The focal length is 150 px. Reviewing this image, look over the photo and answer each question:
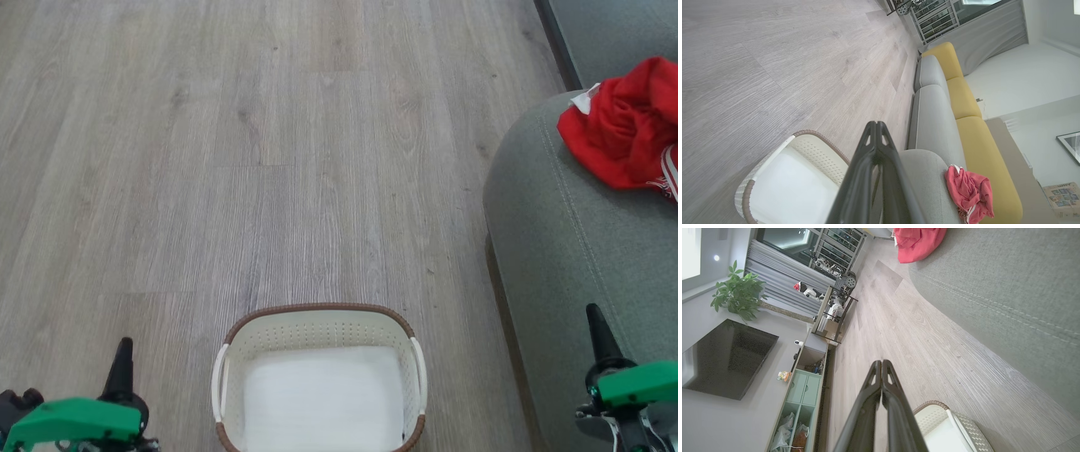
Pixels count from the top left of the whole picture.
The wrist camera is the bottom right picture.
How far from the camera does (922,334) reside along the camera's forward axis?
809 millimetres

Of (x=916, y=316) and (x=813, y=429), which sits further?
(x=813, y=429)

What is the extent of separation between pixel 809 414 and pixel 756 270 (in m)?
3.356

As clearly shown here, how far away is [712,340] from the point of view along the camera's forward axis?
6.535 feet

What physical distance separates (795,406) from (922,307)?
4.994ft

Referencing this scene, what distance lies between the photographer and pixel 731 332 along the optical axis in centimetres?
225.7

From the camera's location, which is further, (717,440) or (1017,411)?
(717,440)

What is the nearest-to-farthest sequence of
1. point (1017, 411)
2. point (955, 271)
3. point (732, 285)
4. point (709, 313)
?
point (955, 271) < point (1017, 411) < point (709, 313) < point (732, 285)

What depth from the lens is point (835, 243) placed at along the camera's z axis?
3.456m

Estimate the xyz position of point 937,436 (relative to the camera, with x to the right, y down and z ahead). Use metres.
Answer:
(0.176, 0.301, 0.486)

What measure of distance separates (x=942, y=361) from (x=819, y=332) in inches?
85.33

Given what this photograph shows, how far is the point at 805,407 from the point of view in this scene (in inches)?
62.92

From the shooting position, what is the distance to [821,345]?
241.7 centimetres

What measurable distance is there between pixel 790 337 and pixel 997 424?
3.049m

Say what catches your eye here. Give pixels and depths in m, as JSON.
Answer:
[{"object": "leafy green plant", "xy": [739, 291], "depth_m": 2.857}, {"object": "black flat television", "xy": [725, 358], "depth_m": 1.892}, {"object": "mint-green low cabinet", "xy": [801, 388], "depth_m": 1.705}, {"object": "pale wall", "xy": [713, 421], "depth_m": 1.421}]

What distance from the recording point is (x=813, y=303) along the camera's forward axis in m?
3.650

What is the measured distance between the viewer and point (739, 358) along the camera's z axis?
6.457 ft

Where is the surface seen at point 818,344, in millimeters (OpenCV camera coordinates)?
(-957, 61, 2414)
